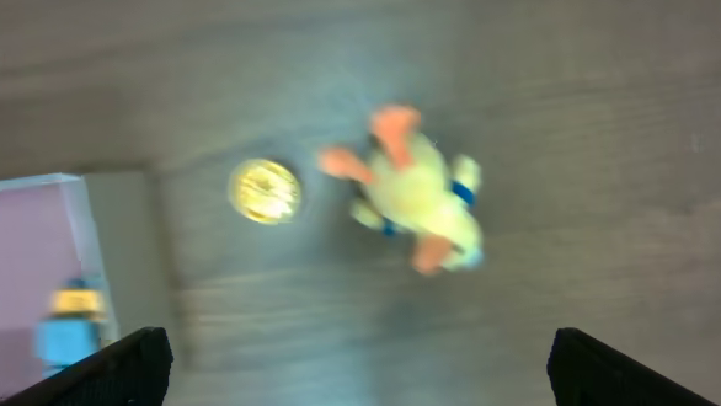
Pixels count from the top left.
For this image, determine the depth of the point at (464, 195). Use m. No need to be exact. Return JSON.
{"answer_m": 0.31}

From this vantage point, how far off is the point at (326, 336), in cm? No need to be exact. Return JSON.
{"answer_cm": 36}

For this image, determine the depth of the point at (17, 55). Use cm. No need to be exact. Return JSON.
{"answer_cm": 33}

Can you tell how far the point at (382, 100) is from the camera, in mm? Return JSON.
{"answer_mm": 336}

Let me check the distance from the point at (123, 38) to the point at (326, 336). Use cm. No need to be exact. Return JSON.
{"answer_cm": 31}

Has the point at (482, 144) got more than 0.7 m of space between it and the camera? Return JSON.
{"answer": false}

